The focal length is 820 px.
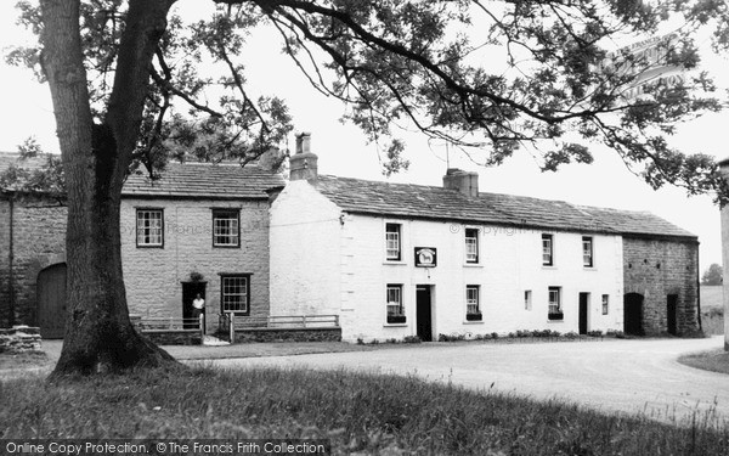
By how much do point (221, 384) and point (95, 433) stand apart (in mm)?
3768

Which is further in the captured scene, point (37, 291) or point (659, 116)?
point (37, 291)

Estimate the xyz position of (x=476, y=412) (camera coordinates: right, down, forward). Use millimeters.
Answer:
(1268, 2084, 9266)

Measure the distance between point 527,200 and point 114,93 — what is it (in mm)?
32299

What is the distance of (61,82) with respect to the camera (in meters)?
12.7

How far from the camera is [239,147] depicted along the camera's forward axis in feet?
65.1

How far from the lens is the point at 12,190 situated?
31.8m

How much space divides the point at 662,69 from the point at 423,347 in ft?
61.4

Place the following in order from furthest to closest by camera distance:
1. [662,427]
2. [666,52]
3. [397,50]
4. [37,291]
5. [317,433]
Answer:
[37,291] > [397,50] > [666,52] > [662,427] > [317,433]

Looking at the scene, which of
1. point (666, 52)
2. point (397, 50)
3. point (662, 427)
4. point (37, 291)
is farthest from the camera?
point (37, 291)

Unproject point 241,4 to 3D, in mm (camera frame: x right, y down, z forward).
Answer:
(-2643, -4791, 17594)

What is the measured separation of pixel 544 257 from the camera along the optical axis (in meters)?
40.3

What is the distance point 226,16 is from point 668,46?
9.40 m

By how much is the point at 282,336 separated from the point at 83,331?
747 inches

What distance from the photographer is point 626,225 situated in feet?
147

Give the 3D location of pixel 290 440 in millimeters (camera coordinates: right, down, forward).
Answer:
(-619, 1790, 6910)

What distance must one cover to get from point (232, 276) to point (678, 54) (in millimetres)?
26303

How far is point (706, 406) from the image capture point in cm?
1262

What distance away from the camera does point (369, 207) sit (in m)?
33.6

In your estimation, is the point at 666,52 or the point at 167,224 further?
the point at 167,224

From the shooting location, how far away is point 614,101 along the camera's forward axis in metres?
13.2

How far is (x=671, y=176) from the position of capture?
1248cm

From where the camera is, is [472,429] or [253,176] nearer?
[472,429]
